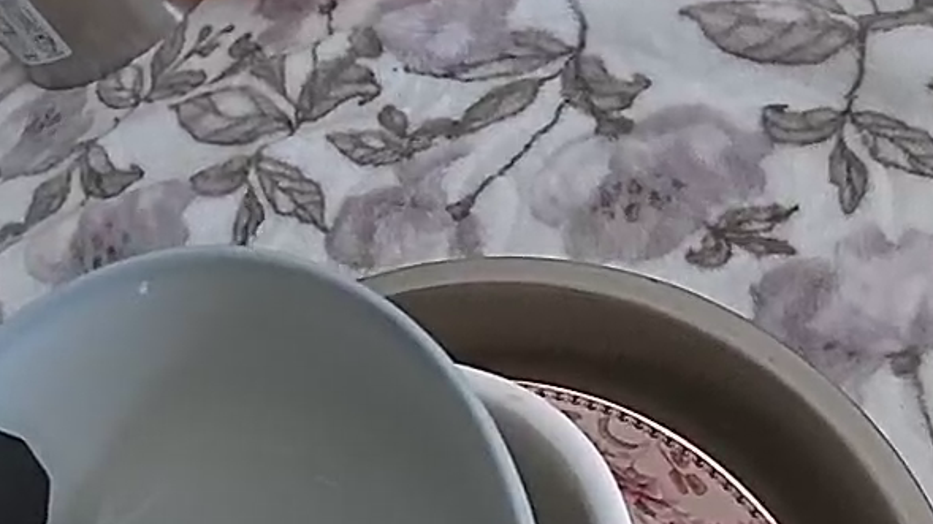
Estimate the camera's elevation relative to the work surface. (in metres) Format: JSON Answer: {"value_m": 0.250}
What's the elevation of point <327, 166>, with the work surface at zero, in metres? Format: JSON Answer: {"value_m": 0.000}
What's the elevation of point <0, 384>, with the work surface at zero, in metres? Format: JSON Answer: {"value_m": 0.156}
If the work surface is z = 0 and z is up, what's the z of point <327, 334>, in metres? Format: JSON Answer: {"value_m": 0.153}
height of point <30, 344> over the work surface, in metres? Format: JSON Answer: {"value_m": 0.158}
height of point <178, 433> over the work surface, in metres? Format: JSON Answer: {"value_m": 0.141}
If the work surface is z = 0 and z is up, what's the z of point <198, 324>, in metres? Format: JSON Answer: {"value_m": 0.153}
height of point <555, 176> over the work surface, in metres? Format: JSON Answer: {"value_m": 0.000}
